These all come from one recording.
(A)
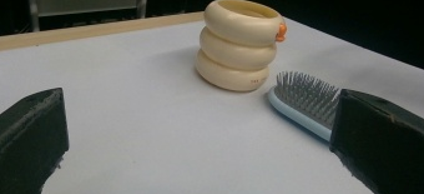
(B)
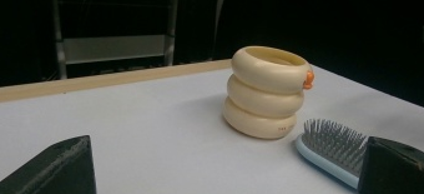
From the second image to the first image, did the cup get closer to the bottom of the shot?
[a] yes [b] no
[b] no
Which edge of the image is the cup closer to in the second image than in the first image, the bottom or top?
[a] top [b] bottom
[b] bottom
